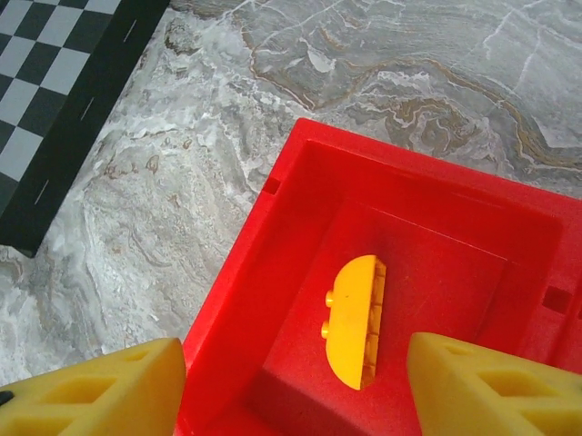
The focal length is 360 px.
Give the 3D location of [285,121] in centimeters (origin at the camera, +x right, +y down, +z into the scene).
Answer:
(-0.5, -7.1, 25.9)

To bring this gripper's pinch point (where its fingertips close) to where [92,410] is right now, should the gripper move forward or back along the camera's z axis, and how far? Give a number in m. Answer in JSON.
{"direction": "back", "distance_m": 0.035}

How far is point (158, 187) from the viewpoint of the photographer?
282mm

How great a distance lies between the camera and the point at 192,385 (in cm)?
15.1

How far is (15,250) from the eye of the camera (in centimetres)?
31.8

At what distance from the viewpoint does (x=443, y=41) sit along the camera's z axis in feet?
0.77

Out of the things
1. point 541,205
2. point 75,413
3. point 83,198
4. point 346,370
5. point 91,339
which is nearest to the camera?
point 75,413

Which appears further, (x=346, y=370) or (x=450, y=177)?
(x=346, y=370)

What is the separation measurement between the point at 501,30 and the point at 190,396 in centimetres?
27.5

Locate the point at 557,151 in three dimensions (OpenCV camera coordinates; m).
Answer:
(0.147, -0.037, 0.195)

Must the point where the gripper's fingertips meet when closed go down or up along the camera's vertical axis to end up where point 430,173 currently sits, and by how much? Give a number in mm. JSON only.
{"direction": "up", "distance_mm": 53}

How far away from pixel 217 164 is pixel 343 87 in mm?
108

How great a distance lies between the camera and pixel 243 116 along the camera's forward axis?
0.27 m

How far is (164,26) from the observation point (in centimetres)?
33.1

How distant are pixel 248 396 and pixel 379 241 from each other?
12.1 cm

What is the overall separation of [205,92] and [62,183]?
5.88 inches

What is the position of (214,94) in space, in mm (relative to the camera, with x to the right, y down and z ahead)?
(-64, -101, 289)

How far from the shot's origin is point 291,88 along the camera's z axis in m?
0.27

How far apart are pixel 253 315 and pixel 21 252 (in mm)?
253

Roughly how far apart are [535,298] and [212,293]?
121 mm

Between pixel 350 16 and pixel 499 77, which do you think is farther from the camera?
pixel 350 16

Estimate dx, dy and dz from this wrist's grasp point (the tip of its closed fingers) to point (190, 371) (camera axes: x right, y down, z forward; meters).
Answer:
(-0.043, 0.028, 0.053)

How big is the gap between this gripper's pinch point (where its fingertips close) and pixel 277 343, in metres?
0.13

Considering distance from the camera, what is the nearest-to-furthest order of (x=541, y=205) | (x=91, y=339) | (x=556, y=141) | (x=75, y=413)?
(x=75, y=413)
(x=541, y=205)
(x=556, y=141)
(x=91, y=339)

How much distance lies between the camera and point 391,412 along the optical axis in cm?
18.5

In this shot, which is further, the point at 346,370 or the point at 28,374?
the point at 28,374

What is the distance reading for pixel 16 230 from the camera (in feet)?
0.94
